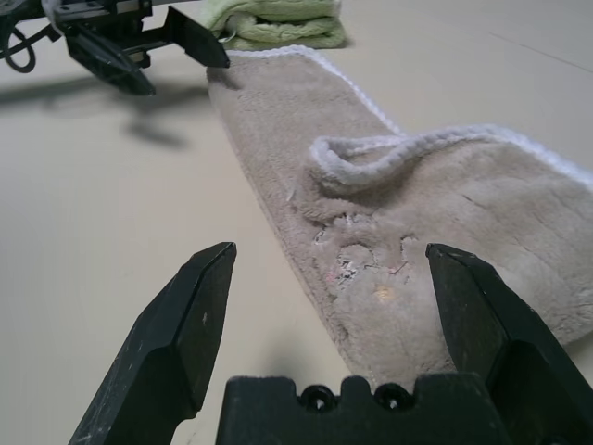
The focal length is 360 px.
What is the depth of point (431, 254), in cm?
11.9
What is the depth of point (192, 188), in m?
0.225
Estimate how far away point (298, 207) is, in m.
0.181
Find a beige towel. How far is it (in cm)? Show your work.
Position in the image: (357, 194)
Opposite edges: (287, 254), (523, 136)
Apparent size = √((523 − 287)² + (254 − 136)²) = 264 px
Physical size ≈ 13.1 cm
Depth = focal length × physical size / apparent size = 360 × 13.1 / 264 = 17.9 cm
